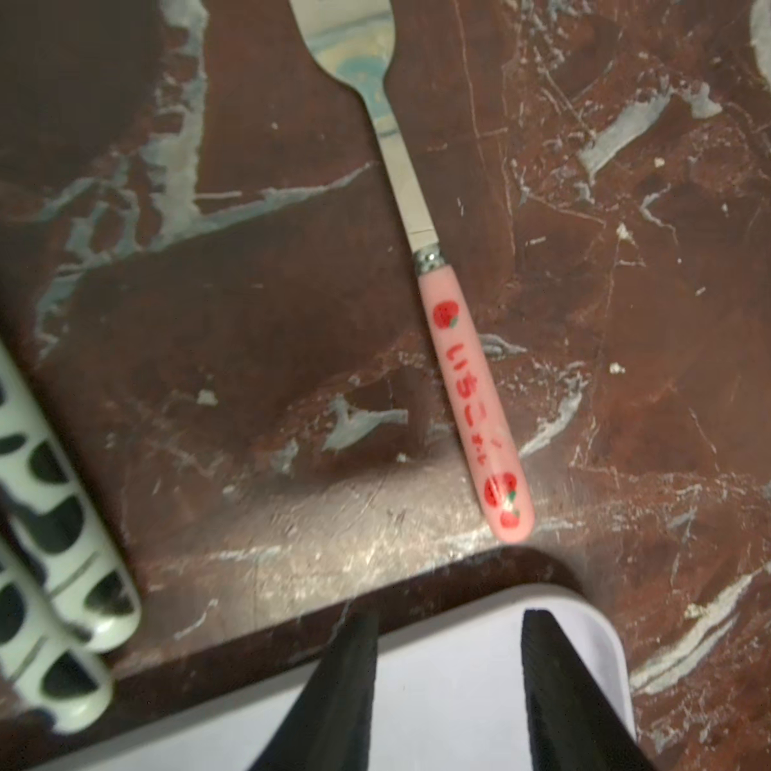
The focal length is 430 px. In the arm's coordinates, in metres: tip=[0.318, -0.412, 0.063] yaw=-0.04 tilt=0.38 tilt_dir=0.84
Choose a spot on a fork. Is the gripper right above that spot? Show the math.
Fork: pixel (348, 30)
Where the gripper would land: (414, 527)
Error right in the picture ≈ -0.014 m
Error up in the picture ≈ 0.128 m
Picture right, in the arm's axes = (cos(yaw), sin(yaw)) = (cos(-0.04), sin(-0.04)) = (0.999, -0.040)
Picture up, in the arm's axes = (-sin(yaw), cos(yaw)) = (0.040, 0.999)
Move = error right × picture right + error up × picture up = -0.014 × (0.999, -0.040) + 0.128 × (0.040, 0.999) = (-0.009, 0.128) m
Goal = tip + move = (0.318, -0.412) + (-0.009, 0.128) = (0.309, -0.284) m
Distance to move = √((-0.009)² + 0.128²) = 0.128 m
Lined up (within 0.02 m)? 0.128 ≥ 0.02, so no
